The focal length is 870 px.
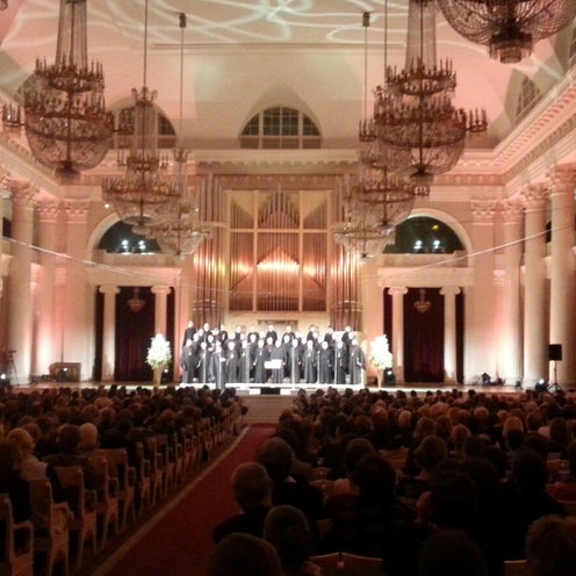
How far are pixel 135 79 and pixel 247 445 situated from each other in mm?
16085

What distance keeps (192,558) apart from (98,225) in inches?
910

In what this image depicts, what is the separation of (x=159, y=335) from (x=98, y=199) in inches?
217

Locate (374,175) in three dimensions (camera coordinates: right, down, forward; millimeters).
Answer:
(1854, -2401, 18514)

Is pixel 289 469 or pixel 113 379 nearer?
pixel 289 469

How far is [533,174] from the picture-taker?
24.4m

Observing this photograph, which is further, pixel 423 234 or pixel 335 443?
pixel 423 234

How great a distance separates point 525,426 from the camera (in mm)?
9018

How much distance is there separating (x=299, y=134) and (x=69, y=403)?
61.3ft

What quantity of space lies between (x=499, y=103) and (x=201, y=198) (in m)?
9.84

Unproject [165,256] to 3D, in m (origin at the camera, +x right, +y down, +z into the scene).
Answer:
(-4.06, -1.06, 28.73)

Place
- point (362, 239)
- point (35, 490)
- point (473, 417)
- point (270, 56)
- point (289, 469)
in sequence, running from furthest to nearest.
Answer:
point (270, 56)
point (362, 239)
point (473, 417)
point (35, 490)
point (289, 469)

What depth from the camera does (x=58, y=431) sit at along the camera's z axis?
6936mm

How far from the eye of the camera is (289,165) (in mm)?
28254

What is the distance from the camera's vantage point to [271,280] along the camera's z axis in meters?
28.1

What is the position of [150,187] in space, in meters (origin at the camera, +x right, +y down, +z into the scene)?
(-2.54, -1.86, 16.05)

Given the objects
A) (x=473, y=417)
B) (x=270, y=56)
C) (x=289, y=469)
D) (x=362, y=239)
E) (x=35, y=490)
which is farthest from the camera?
(x=270, y=56)

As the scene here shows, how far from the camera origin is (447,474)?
11.9ft

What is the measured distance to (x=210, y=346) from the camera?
2428cm

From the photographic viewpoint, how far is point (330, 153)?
91.6ft

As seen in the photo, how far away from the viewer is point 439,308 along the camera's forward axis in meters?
29.0

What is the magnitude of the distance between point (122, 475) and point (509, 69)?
20.6m

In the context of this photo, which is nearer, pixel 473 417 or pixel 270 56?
pixel 473 417
